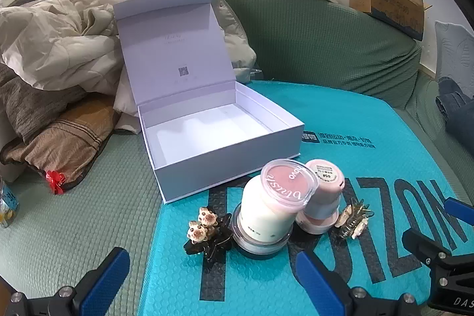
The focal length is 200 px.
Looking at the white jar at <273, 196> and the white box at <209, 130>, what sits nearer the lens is the white jar.
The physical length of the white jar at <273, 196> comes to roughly three inches.
